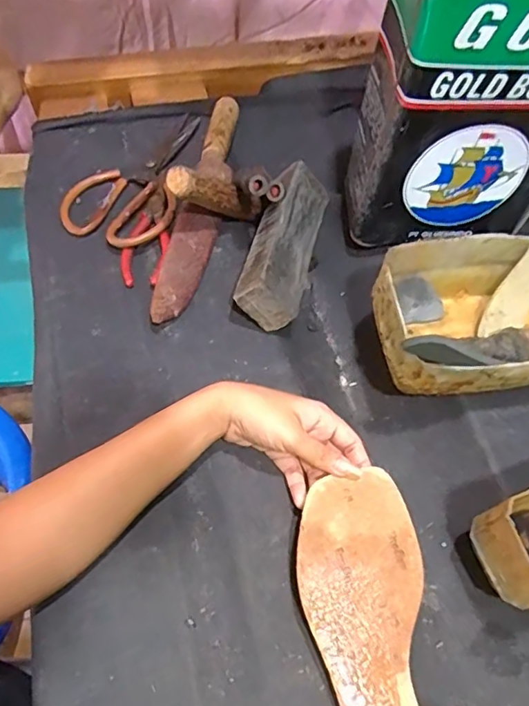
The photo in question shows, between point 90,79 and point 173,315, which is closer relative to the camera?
point 173,315

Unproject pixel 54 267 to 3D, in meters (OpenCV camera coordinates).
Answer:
(-0.202, -0.076, 0.518)

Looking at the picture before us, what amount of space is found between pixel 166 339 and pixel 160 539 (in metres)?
0.180

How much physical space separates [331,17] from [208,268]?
2.267ft

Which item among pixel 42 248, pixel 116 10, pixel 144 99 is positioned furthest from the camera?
pixel 116 10

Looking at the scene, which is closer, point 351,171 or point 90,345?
point 90,345

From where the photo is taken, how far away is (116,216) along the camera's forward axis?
0.549m

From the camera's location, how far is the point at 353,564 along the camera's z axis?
14.52 inches

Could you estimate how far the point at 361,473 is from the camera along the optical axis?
40.1 cm

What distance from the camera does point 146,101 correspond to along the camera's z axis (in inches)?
26.03

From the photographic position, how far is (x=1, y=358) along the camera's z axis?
748mm

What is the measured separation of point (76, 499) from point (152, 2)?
0.873 metres

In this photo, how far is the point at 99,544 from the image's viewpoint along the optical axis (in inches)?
14.16

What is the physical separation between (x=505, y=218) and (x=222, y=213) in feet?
0.877

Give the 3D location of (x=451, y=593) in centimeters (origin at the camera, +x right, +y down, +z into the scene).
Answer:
(14.7, 19.3, 42.3)

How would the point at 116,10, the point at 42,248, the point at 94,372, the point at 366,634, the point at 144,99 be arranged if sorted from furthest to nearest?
the point at 116,10, the point at 144,99, the point at 42,248, the point at 94,372, the point at 366,634

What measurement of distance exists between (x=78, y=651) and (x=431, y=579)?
0.899ft

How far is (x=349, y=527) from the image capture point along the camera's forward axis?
1.254ft

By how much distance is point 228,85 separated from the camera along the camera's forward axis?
68.7 cm

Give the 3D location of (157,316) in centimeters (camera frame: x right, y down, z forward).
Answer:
(-9.8, -2.9, 48.7)

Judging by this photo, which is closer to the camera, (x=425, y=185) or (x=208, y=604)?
(x=208, y=604)

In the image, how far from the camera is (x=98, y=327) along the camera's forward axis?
49.2 cm

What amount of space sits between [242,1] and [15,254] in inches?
21.69
